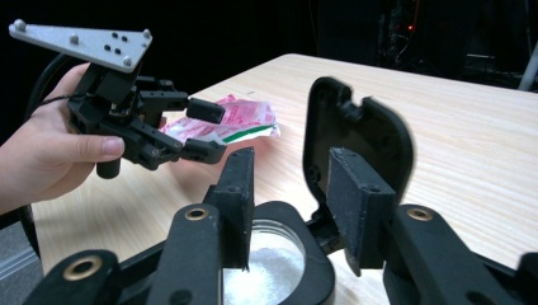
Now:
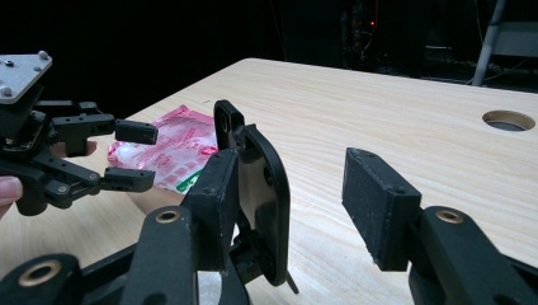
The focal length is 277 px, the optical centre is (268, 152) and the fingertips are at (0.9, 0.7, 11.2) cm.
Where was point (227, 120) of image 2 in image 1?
[333, 95]
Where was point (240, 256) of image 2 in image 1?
[319, 230]
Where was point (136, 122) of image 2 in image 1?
[207, 102]
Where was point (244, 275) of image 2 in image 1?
[325, 247]
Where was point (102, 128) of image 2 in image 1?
[176, 105]
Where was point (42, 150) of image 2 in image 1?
[135, 118]
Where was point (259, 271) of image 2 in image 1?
[340, 244]
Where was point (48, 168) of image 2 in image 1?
[141, 133]
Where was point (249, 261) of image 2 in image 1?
[330, 235]
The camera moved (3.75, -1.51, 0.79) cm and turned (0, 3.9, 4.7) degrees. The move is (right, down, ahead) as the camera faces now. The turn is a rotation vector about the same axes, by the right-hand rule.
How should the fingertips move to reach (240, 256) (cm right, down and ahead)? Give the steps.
In image 1: (319, 230)
Lens distortion: small
Without the rotation = (319, 230) rotated by (0, -3.9, -4.7) degrees = (306, 226)
Shift in x = 306 - 240 = 66 px
Pixels from centre = 306 - 268 = 38 px
Depth = (focal length × move right - pixels from centre × move ahead) / shift = (277 × 3.75 - 38 × 0.79) / 66 = (1038.75 - 30.02) / 66 = 1008.73 / 66 = 15.3 cm
Right of the camera = (x - centre x) × depth / focal length = (240 - 268) × 15.3 / 277 = -1.5 cm
Down from the camera = (y - centre y) × depth / focal length = (256 - 152) × 15.3 / 277 = 5.7 cm
From the fingertips = (right, down, depth) - fingertips = (-1.5, 5.7, 15.3) - (0.9, 0.7, 11.2) = (-2.4, 5.0, 4.1) cm
If I closed now, would that point be between the fingertips? no
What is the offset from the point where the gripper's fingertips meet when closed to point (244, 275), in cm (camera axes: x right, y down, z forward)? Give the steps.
In image 1: (325, 247)
Lens distortion: small
Without the rotation = (325, 247) rotated by (0, -3.9, -4.7) degrees = (313, 242)
Shift in x = 313 - 244 = 69 px
Pixels from centre = 313 - 268 = 45 px
Depth = (focal length × move right - pixels from centre × move ahead) / shift = (277 × 3.75 - 45 × 0.79) / 69 = (1038.75 - 35.55) / 69 = 1003.2 / 69 = 14.5 cm
Right of the camera = (x - centre x) × depth / focal length = (244 - 268) × 14.5 / 277 = -1.3 cm
Down from the camera = (y - centre y) × depth / focal length = (275 - 152) × 14.5 / 277 = 6.4 cm
From the fingertips = (right, down, depth) - fingertips = (-1.3, 6.4, 14.5) - (0.9, 0.7, 11.2) = (-2.2, 5.7, 3.3) cm
If I closed now, would that point be between the fingertips? no
